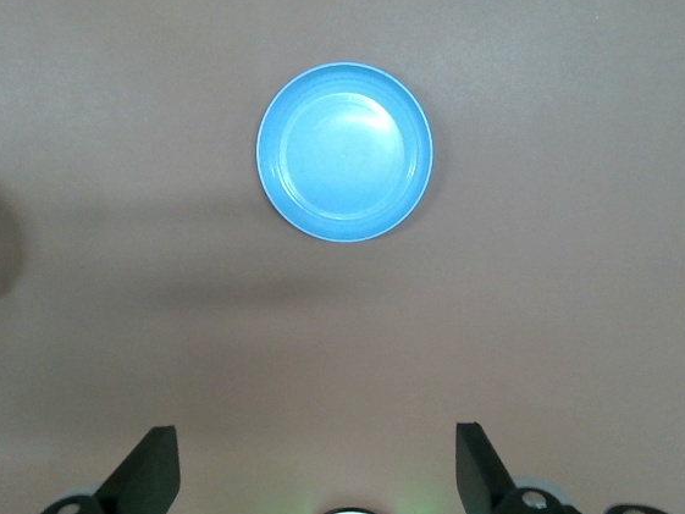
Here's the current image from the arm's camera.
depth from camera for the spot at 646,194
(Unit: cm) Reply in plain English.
Relative to the camera, the spot at 646,194 sits at a depth of 54.3 centimetres.
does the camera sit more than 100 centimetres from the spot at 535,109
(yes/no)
No
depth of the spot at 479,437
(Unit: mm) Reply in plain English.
From the viewpoint of this photo, the spot at 479,437 is 134 millimetres away.
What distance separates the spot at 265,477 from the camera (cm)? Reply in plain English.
Along the camera's viewing axis, the spot at 265,477 is 67.6 centimetres out.
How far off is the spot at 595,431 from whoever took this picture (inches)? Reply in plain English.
Relative to the camera, the spot at 595,431 sits at a depth of 24.7 inches.
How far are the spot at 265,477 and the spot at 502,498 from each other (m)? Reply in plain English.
The distance of the spot at 265,477 from the spot at 502,498 is about 0.641 metres.
